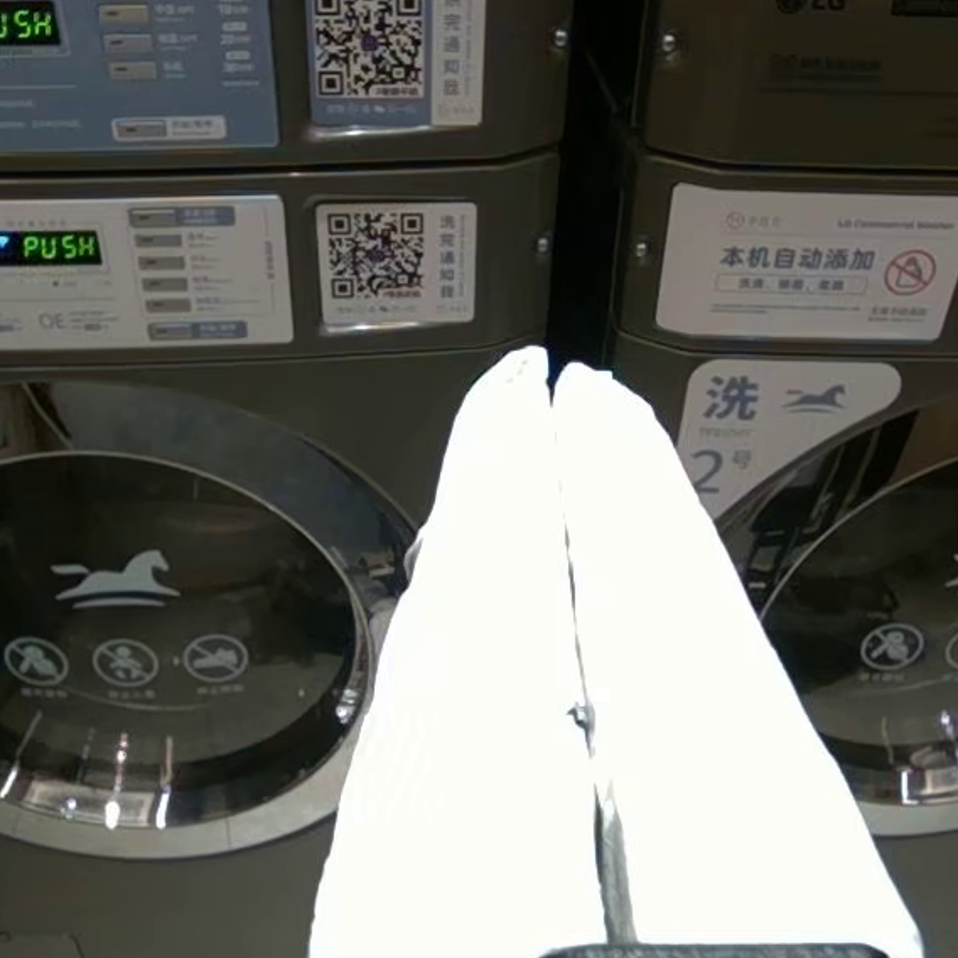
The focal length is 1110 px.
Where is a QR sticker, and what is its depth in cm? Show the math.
Pixel: (370, 17)
Edge pixels: (314, 43), (425, 43)
Size in the image = 425 - 314 = 111 px
True size ≈ 6.2 cm
Depth = focal length * true size / size in the image = 1110 * 6.2 / 111 = 62.0 cm
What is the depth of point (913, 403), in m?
0.79
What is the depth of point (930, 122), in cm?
65.5
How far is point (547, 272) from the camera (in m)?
0.75
